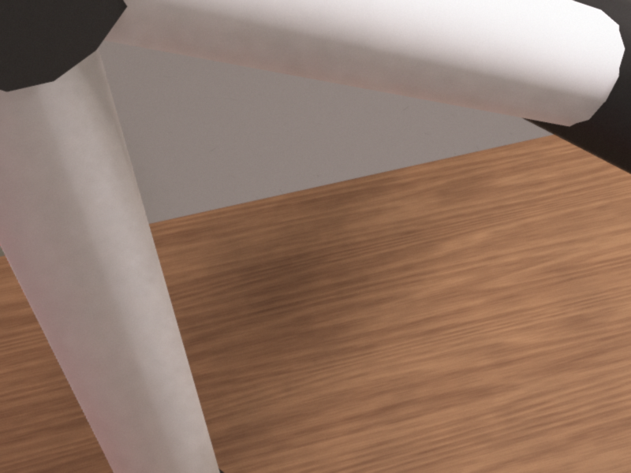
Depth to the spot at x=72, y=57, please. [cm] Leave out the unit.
24.3
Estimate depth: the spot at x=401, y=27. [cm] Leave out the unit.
30.4
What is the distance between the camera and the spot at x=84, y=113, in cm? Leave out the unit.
27.2
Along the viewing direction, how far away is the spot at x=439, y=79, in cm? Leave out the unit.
33.0
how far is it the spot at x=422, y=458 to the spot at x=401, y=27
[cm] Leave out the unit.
42.6
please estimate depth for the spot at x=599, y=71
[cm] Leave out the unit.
37.5
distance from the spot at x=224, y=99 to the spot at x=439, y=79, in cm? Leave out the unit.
160.7
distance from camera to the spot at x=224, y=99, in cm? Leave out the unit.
190.9
